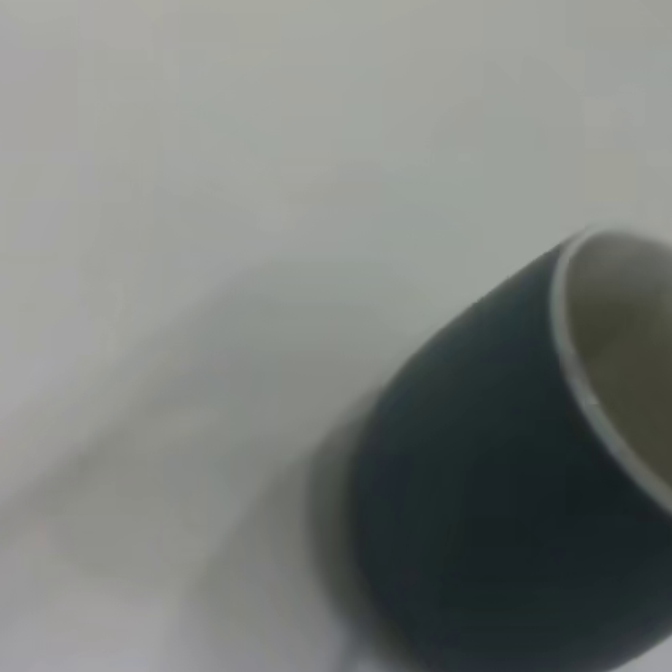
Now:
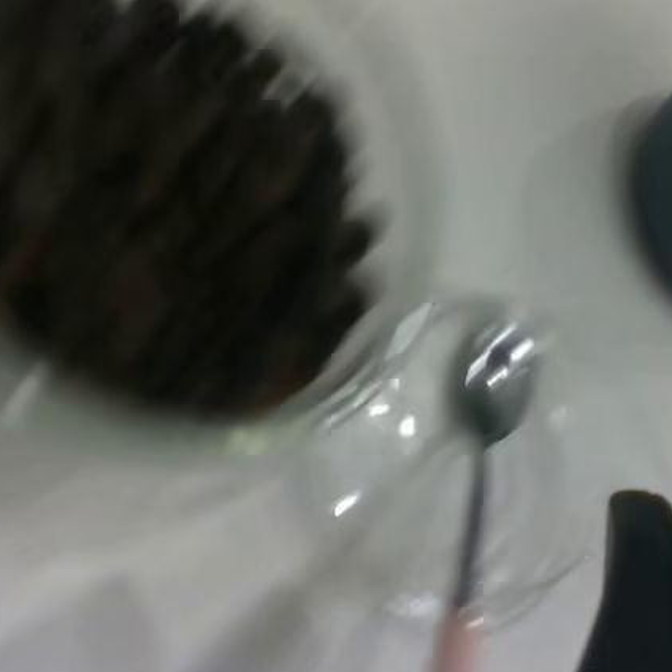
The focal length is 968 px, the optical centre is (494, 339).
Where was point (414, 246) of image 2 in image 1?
out of view
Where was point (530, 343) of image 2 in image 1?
out of view
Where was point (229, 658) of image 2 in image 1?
out of view
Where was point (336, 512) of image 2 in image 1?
out of view
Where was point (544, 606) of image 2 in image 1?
out of view
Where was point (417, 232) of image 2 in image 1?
out of view
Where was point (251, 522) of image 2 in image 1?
out of view
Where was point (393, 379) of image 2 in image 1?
out of view
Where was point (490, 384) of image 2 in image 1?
out of view
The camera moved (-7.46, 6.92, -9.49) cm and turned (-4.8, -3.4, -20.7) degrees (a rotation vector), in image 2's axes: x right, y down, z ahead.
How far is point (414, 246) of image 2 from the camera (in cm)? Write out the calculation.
In image 1: out of view, so can't triangulate
Estimated depth ≈ 27.2 cm
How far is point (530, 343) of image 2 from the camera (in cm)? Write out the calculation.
In image 1: out of view, so can't triangulate
Estimated depth ≈ 29.4 cm
